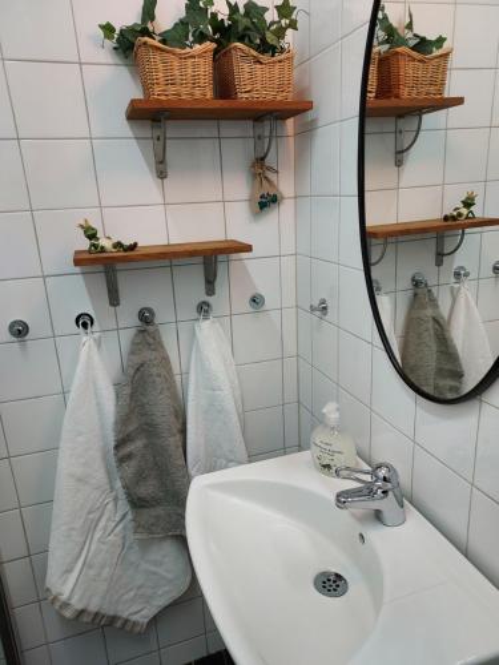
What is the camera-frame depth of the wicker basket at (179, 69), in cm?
105.2
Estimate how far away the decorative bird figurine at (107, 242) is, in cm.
114.1
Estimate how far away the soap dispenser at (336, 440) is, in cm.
111.7
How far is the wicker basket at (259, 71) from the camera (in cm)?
111.4
